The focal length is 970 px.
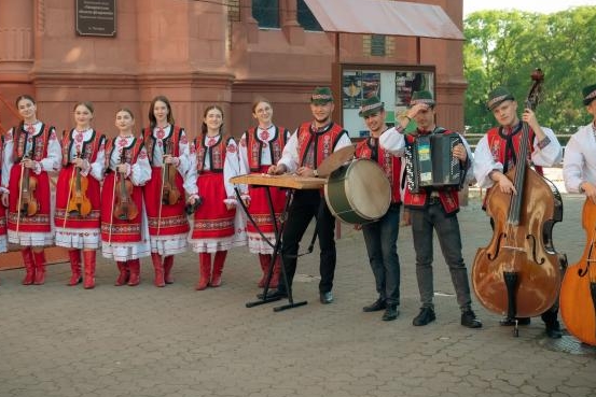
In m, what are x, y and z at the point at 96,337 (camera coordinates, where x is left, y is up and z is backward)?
(1.63, -1.13, -7.87)

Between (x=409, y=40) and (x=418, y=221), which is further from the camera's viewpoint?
(x=409, y=40)

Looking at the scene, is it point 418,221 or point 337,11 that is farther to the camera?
point 337,11

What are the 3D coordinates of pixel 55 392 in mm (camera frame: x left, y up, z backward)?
(1585, -1268, -6348)

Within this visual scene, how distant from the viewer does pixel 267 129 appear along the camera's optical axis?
31.5 ft

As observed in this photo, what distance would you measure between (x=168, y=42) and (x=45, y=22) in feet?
5.88

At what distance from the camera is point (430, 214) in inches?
315

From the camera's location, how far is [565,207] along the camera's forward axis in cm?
1807

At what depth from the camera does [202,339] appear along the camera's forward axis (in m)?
7.79

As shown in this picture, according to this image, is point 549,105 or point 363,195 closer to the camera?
point 363,195

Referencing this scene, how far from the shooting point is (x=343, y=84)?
13274 mm

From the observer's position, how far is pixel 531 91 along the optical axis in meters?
7.60

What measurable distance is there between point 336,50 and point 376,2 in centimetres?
143

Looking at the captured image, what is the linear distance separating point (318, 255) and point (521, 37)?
220 ft

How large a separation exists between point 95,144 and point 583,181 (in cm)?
502

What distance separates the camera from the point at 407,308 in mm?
8936

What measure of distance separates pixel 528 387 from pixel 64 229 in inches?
216

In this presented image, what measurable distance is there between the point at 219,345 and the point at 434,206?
2074mm

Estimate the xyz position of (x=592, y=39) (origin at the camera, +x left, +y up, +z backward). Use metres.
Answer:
(-19.70, 10.69, -65.77)

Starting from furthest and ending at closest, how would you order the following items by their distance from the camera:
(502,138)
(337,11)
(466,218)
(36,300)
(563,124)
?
(563,124) > (466,218) > (337,11) > (36,300) > (502,138)

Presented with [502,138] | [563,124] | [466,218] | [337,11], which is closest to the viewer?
[502,138]

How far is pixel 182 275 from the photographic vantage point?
35.3ft

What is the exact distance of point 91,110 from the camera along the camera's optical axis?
1007cm
